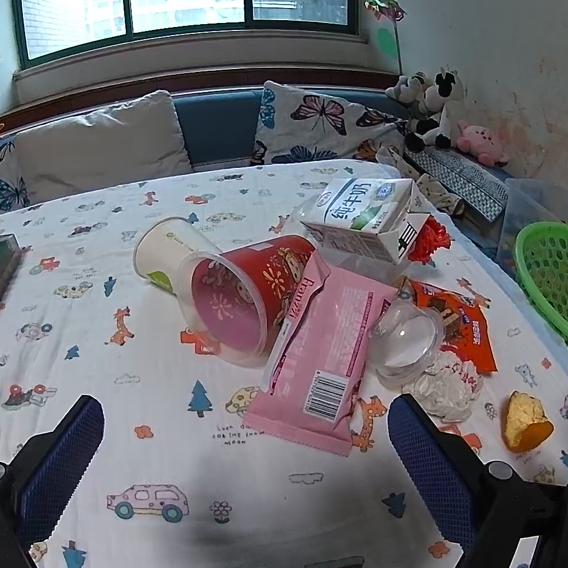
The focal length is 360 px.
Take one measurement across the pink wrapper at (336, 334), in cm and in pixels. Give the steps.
Actual size ≈ 12.6 cm
Endpoints: (293, 442), (361, 274)
Size in the image = √((361 − 293)² + (442 − 274)²) = 181 px
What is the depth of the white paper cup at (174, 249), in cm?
35.0
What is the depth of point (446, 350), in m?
0.223
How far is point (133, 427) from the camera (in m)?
0.243
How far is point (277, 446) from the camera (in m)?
0.228
